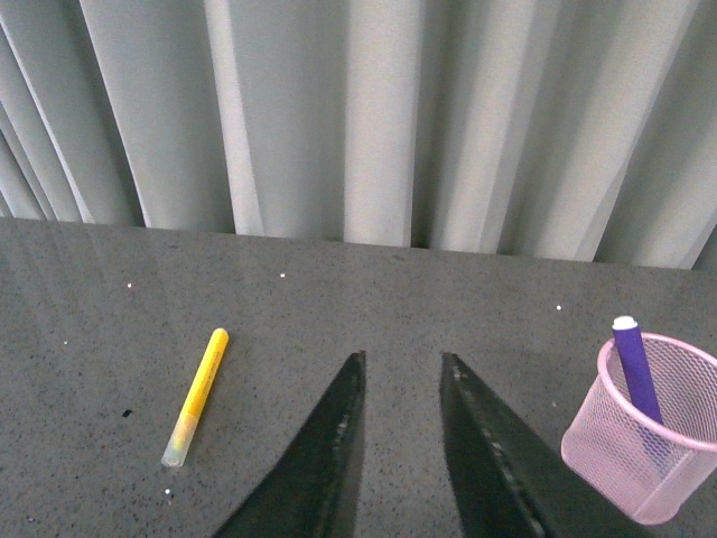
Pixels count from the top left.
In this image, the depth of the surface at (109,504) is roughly 12 inches.
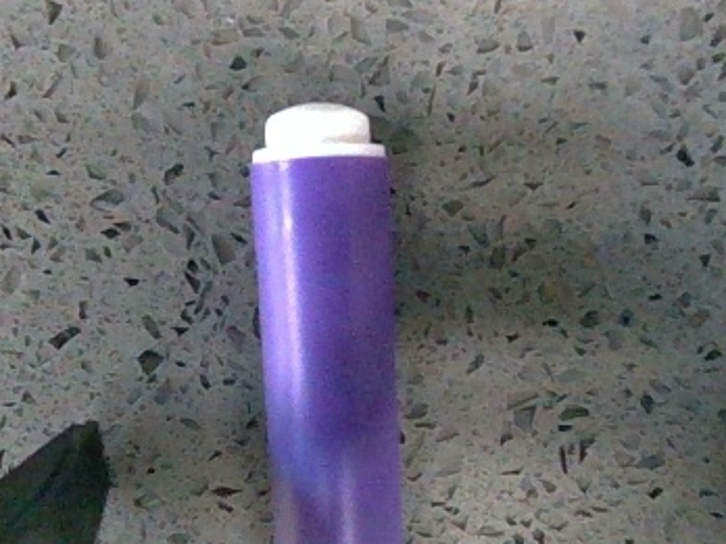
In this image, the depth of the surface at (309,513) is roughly 4 inches.
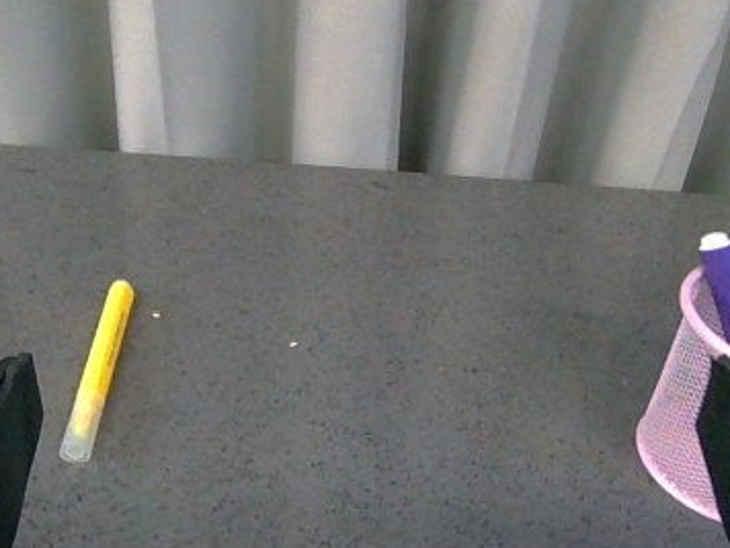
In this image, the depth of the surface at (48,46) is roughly 24 inches.
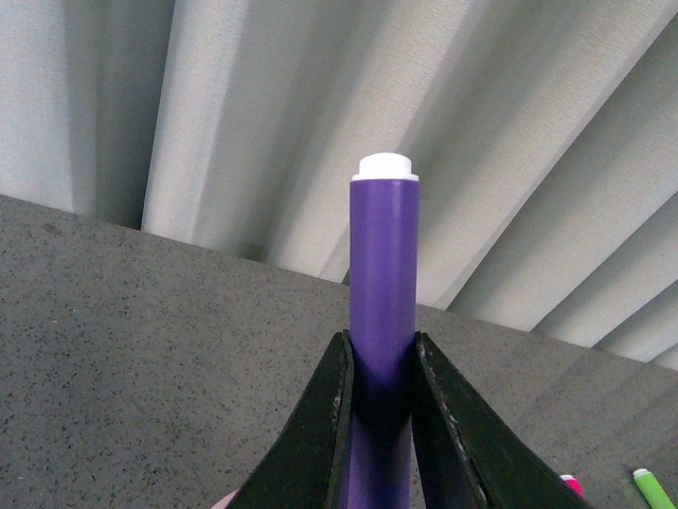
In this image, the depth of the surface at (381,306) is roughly 3 inches.
